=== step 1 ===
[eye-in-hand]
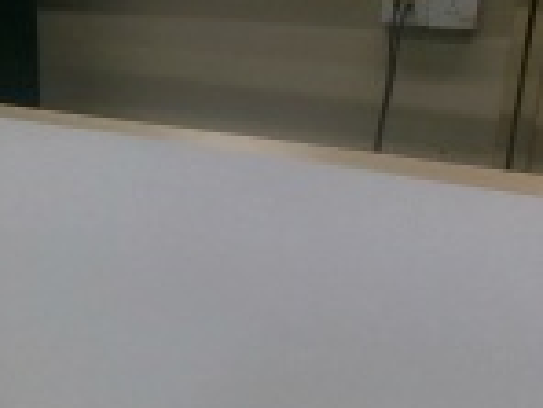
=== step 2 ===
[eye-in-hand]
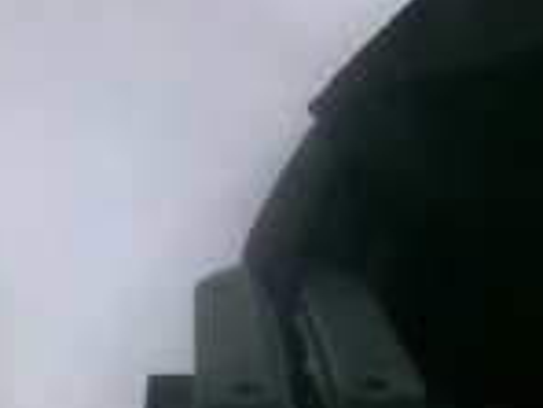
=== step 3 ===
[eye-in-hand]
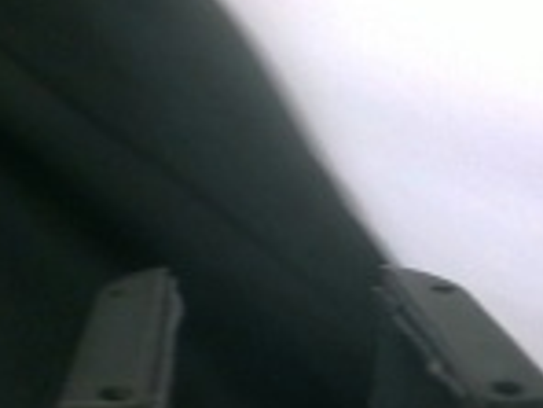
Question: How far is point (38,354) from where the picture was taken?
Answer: 15 cm

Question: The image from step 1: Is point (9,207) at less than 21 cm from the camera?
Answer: no

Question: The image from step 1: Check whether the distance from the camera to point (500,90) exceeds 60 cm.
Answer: yes

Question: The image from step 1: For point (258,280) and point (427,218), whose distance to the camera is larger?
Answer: point (427,218)

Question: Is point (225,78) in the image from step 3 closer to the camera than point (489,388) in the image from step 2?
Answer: no

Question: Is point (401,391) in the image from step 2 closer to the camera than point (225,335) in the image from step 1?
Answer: yes

